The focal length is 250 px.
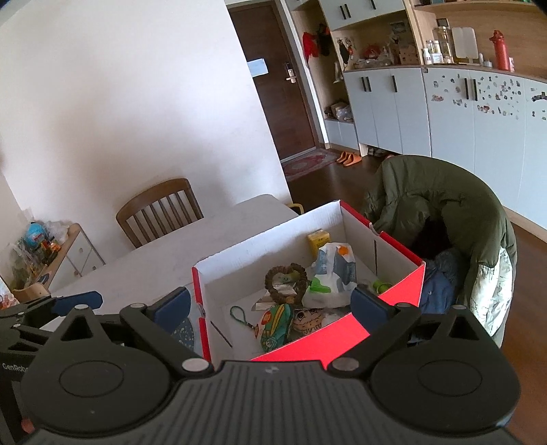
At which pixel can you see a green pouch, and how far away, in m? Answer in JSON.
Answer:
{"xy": [275, 327], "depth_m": 0.336}

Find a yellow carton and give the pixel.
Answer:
[319, 241]

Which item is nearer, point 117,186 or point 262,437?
point 262,437

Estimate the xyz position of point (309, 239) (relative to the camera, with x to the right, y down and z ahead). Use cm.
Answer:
(6.6, 2.0, 43.9)

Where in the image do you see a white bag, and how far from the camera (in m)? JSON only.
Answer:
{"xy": [333, 277], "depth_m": 0.338}

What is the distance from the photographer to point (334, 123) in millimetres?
2817

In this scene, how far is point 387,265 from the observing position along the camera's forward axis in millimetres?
353

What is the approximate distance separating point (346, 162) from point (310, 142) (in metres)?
0.854

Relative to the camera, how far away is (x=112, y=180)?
1229 mm

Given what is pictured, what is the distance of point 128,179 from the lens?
4.147ft

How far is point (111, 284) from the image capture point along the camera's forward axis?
0.650m

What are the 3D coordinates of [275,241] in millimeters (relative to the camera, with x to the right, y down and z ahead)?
(7, 23, 436)

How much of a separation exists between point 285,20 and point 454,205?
304.4 cm

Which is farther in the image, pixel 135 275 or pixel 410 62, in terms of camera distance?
pixel 410 62

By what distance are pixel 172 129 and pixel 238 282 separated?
3.667 ft

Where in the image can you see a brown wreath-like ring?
[285, 282]

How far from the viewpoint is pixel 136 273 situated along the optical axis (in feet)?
2.141

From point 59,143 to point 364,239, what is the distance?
1.545m

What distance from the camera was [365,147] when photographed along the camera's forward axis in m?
2.605

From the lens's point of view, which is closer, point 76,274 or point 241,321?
point 241,321

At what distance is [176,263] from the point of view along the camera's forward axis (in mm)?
631
